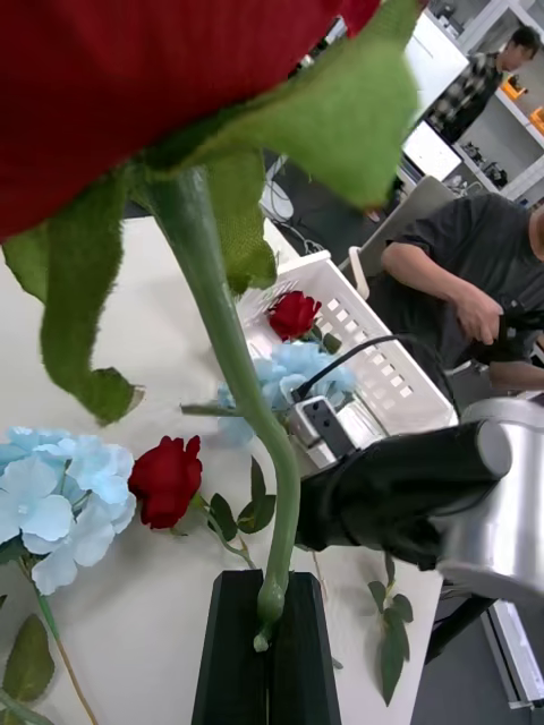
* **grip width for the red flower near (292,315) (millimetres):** 81
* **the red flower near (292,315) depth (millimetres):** 706
